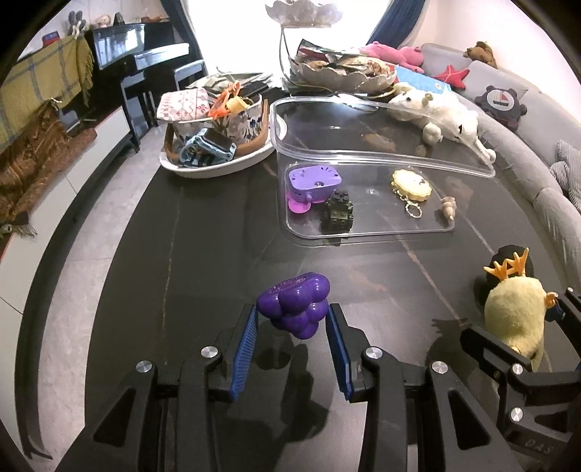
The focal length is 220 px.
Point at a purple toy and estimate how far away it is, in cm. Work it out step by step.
Position in the image: (311, 184)
Opposite edges: (287, 192), (339, 185)
Apparent size = √((339 − 287)² + (192 − 185)²) = 52 px
True size ≈ 5.4 cm
Distance from the camera = focal length × true size ÷ apparent size = 220 × 5.4 ÷ 52 = 22.8 cm
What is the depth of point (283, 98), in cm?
21.3
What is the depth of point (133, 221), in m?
0.238
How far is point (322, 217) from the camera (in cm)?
23.0
